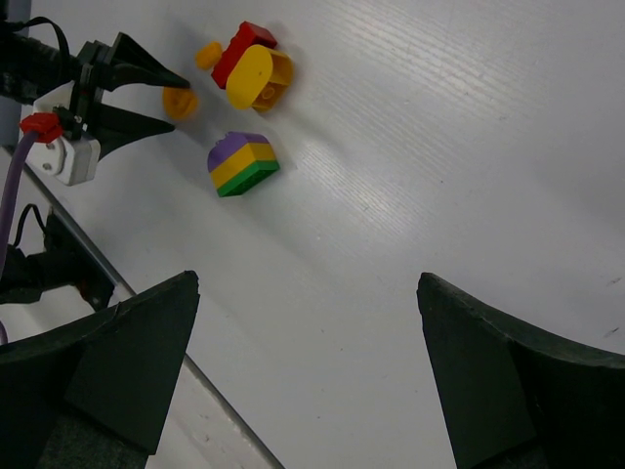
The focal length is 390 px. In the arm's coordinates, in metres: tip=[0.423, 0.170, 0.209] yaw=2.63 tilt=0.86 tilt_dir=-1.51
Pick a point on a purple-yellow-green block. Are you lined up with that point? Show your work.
Purple-yellow-green block: pixel (241, 158)
Going straight down, the gripper lands at: (442, 218)
Error right in the picture ~ -0.186 m
Error up in the picture ~ 0.047 m
Picture right, in the arm's axes = (cos(yaw), sin(yaw)) = (cos(2.63), sin(2.63)) = (-0.872, 0.490)
Picture up, in the arm's axes = (-sin(yaw), cos(yaw)) = (-0.490, -0.872)
Move = error right * picture right + error up * picture up = -0.186 * (-0.872, 0.490) + 0.047 * (-0.490, -0.872) = (0.139, -0.132) m
Goal = tip + move = (0.423, 0.170) + (0.139, -0.132) = (0.562, 0.038) m
Distance to move = sqrt(0.139**2 + (-0.132)**2) = 0.192 m
Lined up (within 0.02 m)? 0.192 >= 0.02, so no
